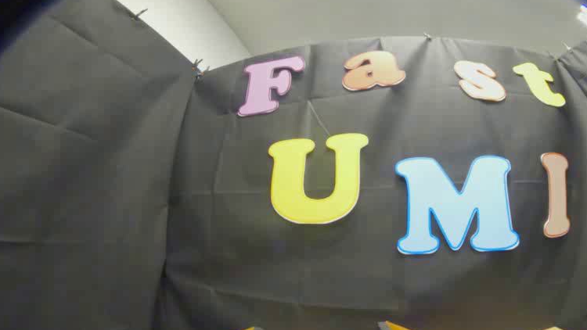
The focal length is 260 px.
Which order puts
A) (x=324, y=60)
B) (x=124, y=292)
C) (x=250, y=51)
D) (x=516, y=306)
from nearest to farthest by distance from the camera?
(x=516, y=306) < (x=124, y=292) < (x=324, y=60) < (x=250, y=51)

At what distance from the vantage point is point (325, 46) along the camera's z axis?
1.273 metres

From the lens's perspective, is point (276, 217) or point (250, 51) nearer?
point (276, 217)

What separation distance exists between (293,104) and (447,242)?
2.929ft

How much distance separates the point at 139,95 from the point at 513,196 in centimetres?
170.2

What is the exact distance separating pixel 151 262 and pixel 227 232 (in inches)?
17.71

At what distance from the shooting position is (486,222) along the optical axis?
0.593 m

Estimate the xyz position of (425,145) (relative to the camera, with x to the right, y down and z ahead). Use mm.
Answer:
(456, -95, 795)

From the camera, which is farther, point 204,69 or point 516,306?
point 204,69

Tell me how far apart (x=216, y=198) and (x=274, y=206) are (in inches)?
11.46

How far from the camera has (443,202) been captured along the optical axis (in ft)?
2.224

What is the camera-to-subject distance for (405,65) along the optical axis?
1.000 m

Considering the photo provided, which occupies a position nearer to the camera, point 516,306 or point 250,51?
point 516,306

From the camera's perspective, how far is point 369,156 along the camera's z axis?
86.4 centimetres

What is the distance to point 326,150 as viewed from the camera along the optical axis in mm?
946

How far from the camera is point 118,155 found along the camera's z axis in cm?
93.8

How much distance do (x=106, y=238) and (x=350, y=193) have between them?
985 millimetres

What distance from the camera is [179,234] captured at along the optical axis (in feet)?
3.402

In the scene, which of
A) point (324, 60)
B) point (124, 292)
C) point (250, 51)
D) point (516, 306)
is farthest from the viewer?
point (250, 51)

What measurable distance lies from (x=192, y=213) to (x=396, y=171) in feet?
2.873

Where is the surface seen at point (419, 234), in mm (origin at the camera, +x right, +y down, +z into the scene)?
(386, 231, 668)

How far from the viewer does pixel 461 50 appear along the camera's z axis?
0.930 meters

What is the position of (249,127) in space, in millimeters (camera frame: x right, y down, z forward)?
(-207, -202, 1155)
